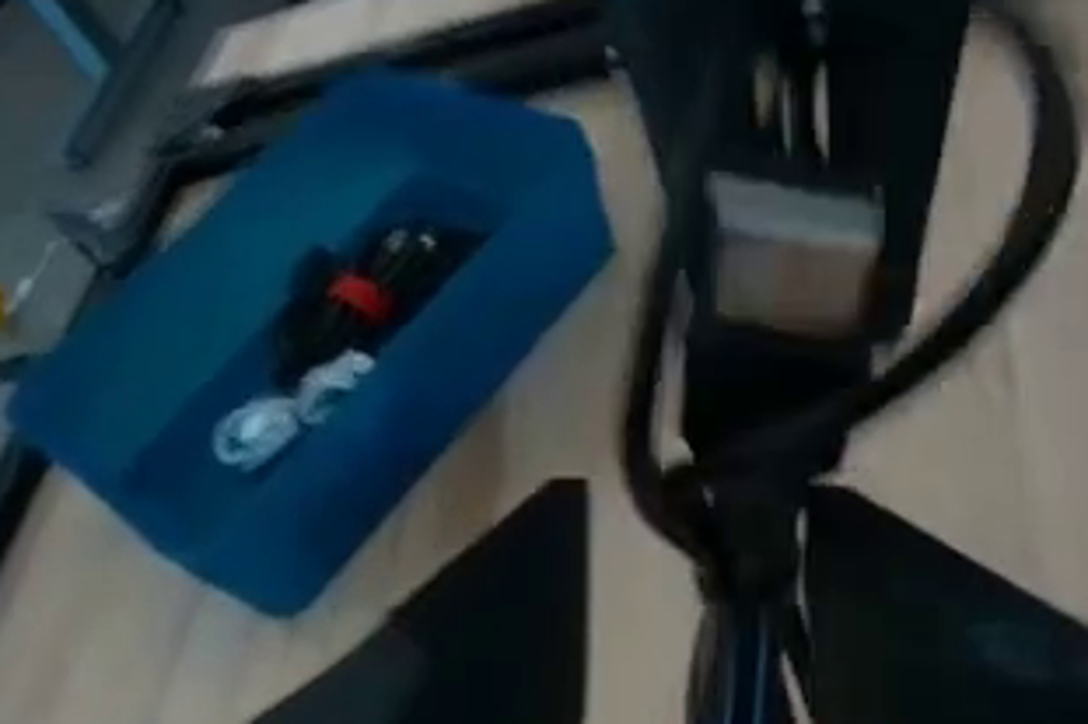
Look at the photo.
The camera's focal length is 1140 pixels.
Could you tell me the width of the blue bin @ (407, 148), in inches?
About 10.8 in.
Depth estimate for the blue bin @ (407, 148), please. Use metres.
The depth is 0.640 m.
